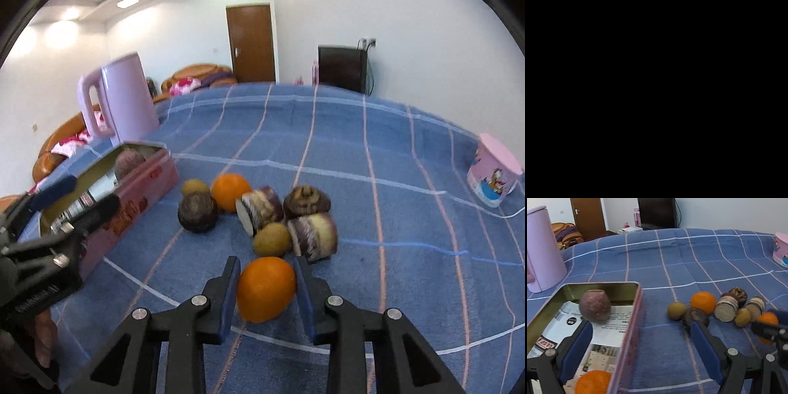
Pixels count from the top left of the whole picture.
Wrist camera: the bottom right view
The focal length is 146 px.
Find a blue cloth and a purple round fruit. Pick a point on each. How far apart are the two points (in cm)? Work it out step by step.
Blue cloth: pixel (693, 263), depth ≈ 34.1 cm
Purple round fruit: pixel (595, 306), depth ≈ 18.7 cm
Gap across the image ≈ 20.5 cm
Depth gap = 34.1 − 18.7 = 15.4 cm
Straight-line distance = √(gap across the image² + depth gap²) = √(20.5² + 15.4²) = 25.6 cm
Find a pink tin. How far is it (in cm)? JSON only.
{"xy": [626, 349], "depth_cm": 12.9}
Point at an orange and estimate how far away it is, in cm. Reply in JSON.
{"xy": [592, 391], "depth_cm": 9.4}
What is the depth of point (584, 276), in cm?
35.4
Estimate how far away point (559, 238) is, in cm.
282.4
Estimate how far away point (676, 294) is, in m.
0.250
